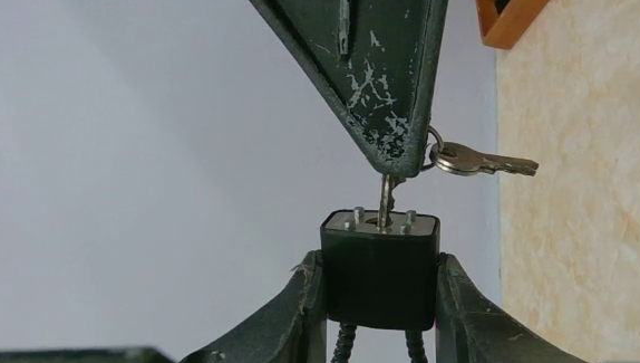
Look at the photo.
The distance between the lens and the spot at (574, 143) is 543mm.
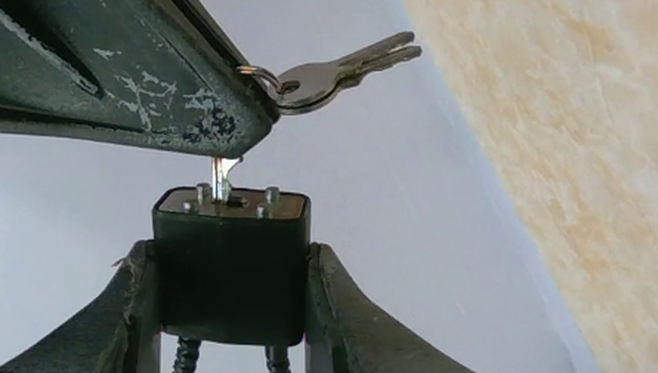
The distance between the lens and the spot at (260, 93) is 129mm.
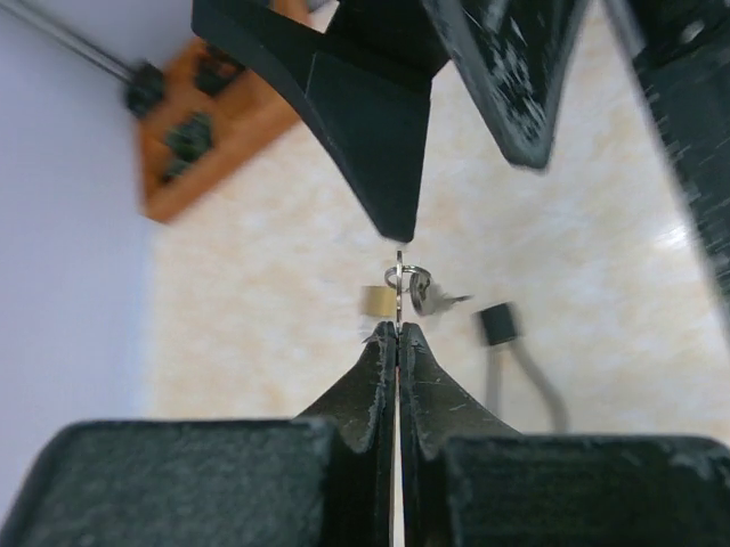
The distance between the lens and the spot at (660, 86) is 412mm.
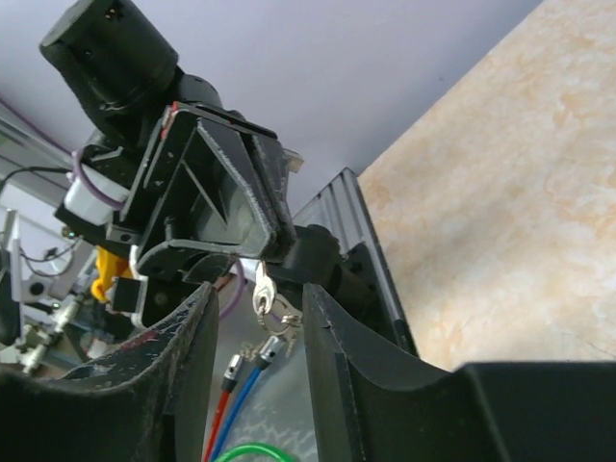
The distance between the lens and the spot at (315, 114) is 710mm.
